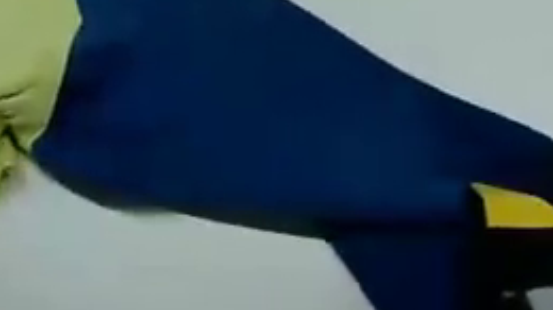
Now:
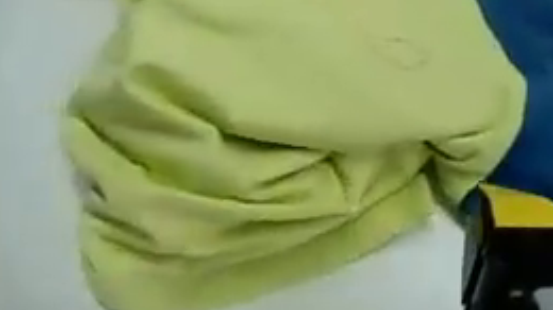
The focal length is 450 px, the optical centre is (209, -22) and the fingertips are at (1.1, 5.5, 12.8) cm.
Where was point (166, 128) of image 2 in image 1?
out of view
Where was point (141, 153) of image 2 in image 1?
out of view
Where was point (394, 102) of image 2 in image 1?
out of view
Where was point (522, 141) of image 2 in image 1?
[69, 88]
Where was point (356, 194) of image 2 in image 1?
out of view
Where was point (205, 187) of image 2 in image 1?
out of view
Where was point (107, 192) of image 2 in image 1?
out of view
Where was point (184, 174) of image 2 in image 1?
out of view
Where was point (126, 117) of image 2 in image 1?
out of view
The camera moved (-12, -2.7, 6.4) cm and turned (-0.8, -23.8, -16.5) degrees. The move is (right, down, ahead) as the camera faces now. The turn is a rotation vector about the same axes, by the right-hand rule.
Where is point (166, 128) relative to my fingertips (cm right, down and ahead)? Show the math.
Same point in image 1: out of view, so can't triangulate
Depth by eye: about 16.5 cm
Right of the camera: about -1.6 cm
Down from the camera: about 5.7 cm
From the fingertips = (right, down, depth) - fingertips = (-1.6, 5.7, 16.5) - (1.1, 5.5, 12.8) = (-2.7, 0.2, 3.7) cm
Between the fingers? no
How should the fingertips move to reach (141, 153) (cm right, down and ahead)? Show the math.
Same point in image 1: out of view, so can't triangulate
Depth by eye: about 16.7 cm
Right of the camera: about -2.7 cm
Down from the camera: about 6.9 cm
From the fingertips = (right, down, depth) - fingertips = (-2.7, 6.9, 16.7) - (1.1, 5.5, 12.8) = (-3.8, 1.4, 3.9) cm
Between the fingers? no
